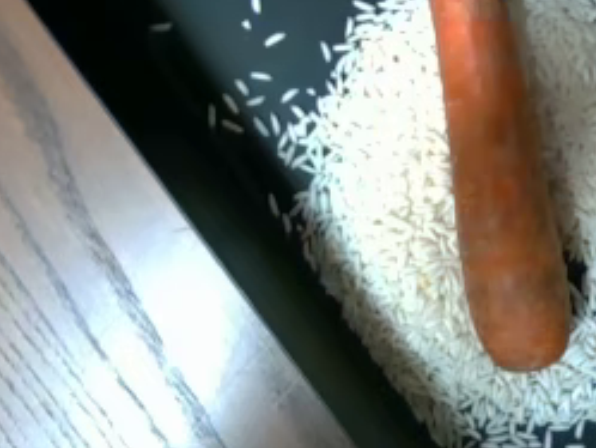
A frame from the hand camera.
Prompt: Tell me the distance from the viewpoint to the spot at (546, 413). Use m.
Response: around 0.233 metres

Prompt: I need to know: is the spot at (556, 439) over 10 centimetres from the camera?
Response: yep

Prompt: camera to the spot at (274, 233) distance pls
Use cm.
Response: around 23.8 centimetres

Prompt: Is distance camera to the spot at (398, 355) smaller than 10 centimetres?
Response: nope

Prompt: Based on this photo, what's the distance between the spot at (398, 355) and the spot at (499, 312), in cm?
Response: around 4.4 centimetres

